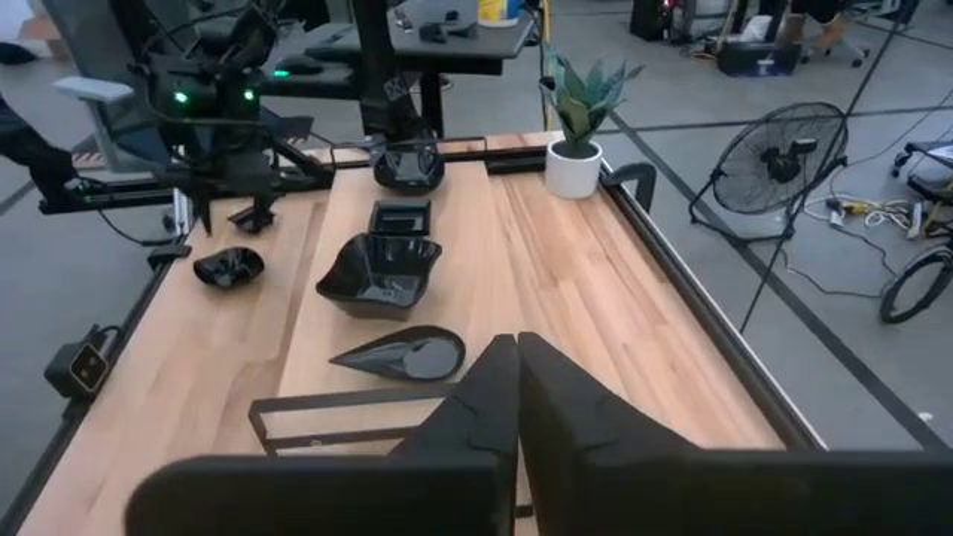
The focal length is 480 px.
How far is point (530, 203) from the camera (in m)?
0.846
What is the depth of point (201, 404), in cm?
52.9
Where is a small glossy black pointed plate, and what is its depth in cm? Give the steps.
Location: (419, 355)
Opposite edges: (344, 353), (465, 353)
Apparent size = 465 - 344 = 121 px
Physical size: about 8.9 cm
Distance from the camera = focal length * physical size / apparent size = 480 * 8.9 / 121 = 35.3 cm
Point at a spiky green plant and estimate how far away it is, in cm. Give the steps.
Location: (584, 99)
Opposite edges: (571, 157), (591, 67)
Apparent size = sqrt((591 - 571)^2 + (157 - 67)^2) = 92 px
Physical size: about 14.8 cm
Distance from the camera = focal length * physical size / apparent size = 480 * 14.8 / 92 = 77.2 cm
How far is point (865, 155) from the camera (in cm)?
283.7
